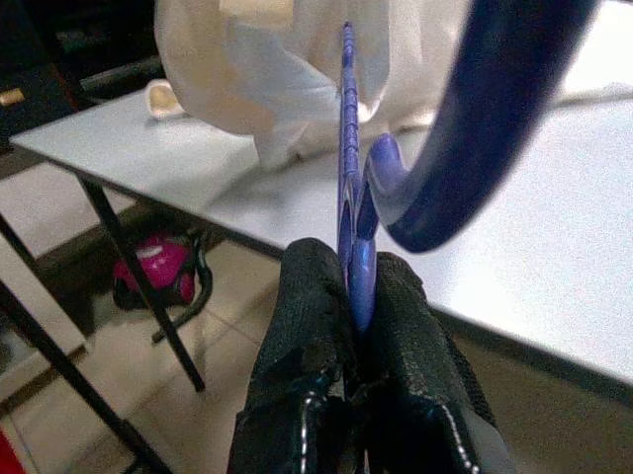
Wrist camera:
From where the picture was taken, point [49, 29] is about 0.946 m away.
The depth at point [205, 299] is 1.221 m.
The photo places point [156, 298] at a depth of 0.837 m.
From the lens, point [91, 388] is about 0.701 m away.
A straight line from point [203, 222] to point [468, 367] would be 0.274 m long.
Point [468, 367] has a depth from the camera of 0.064 m.
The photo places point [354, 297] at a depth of 0.072 m.
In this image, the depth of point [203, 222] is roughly 0.311 m.
